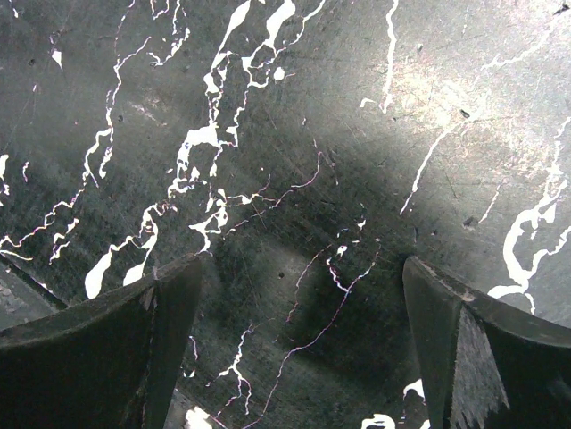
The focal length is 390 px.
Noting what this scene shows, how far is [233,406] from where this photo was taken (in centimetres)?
18.1

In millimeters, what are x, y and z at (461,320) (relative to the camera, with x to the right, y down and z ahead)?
(41, 25, 87)

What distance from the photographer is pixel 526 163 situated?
0.133 metres

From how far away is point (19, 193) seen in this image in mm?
191

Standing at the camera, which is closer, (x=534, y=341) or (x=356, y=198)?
(x=534, y=341)

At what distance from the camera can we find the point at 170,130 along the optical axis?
167mm

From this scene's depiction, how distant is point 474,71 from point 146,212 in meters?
0.144

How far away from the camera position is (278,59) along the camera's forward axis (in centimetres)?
15.1

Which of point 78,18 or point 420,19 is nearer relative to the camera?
point 420,19

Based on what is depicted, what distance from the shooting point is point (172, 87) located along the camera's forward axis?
16.4cm

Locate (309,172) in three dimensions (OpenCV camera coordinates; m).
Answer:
(0.010, -0.016, 0.154)

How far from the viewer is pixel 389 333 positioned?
0.156 m

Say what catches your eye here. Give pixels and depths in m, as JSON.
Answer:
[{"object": "bare table", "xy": [477, 134], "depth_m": 0.136}]

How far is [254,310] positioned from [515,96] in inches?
5.23

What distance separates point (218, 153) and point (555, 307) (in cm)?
14.6

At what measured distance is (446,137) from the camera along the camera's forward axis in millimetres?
139

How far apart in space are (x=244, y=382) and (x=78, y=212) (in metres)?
0.108
